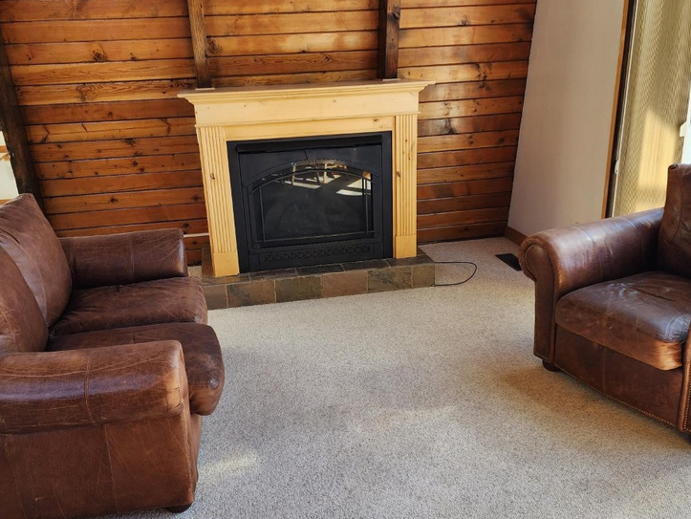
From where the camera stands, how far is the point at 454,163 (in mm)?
4483

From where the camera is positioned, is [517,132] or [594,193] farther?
[517,132]

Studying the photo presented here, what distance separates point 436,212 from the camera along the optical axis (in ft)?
15.3

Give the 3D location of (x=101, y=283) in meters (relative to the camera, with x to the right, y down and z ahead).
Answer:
(-1.11, 0.11, 2.84)

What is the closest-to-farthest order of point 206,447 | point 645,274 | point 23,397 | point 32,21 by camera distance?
point 23,397, point 206,447, point 645,274, point 32,21

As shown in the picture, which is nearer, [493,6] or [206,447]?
[206,447]

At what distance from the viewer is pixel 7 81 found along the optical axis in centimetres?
355

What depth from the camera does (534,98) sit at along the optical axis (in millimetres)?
4255

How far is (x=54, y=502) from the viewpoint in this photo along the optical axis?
73.2 inches

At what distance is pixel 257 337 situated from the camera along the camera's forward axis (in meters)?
3.30

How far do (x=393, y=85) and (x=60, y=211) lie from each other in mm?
2256

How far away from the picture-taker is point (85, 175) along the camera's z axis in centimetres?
396

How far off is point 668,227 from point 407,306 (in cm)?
141

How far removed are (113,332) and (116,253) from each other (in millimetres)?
635

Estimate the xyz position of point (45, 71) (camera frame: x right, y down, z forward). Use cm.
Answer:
(-173, -109, 364)

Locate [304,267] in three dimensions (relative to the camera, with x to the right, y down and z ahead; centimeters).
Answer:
(-25, 5, 387)

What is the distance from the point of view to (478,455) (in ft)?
7.44

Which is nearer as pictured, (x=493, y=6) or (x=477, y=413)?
(x=477, y=413)

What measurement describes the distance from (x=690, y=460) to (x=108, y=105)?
137 inches

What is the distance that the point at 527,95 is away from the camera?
4.34 metres

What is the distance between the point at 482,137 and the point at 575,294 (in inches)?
82.4

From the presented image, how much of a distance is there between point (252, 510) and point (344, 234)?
7.09 ft

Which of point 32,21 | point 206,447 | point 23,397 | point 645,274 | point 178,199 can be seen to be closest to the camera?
point 23,397
